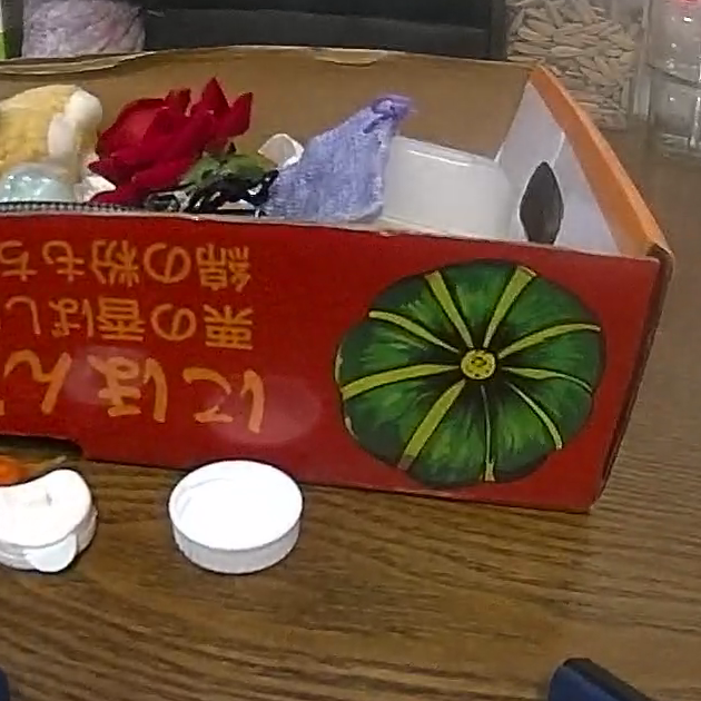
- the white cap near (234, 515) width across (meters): 0.029
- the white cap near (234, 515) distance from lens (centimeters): 18.6
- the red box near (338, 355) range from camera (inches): 7.1
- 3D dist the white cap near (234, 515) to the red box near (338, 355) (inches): 1.7
